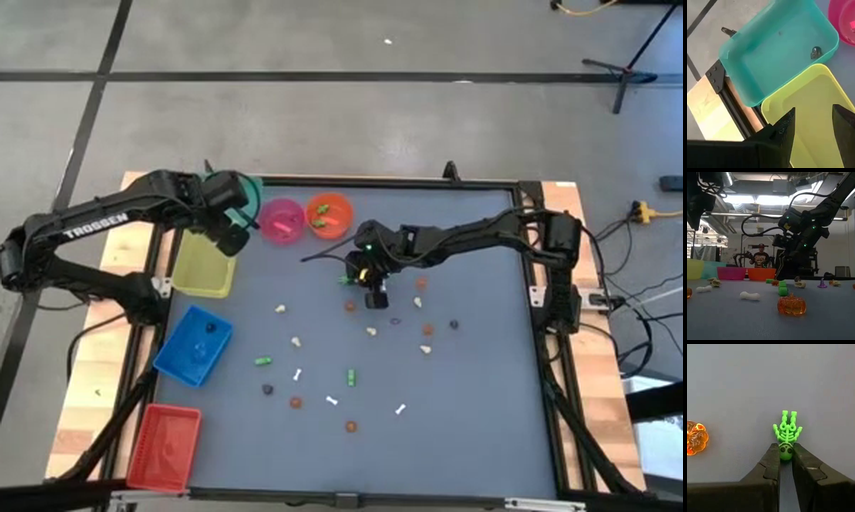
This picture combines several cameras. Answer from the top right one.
* **range to the teal bin @ (780, 51):** 31 cm.
* **viewer distance to the yellow bin @ (808, 107):** 28 cm.
* **the spot at pixel (745, 37) z distance from camera:** 30 cm.
* **the spot at pixel (721, 82) depth (from camera):** 36 cm.
* **the spot at pixel (844, 36) depth value:** 25 cm.
* **the spot at pixel (801, 42) range from camera:** 29 cm.
* **true distance the yellow bin @ (808, 107) to the teal bin @ (780, 51):** 13 cm.
* **the spot at pixel (769, 13)-to-spot at pixel (694, 43) depth gap:** 142 cm.
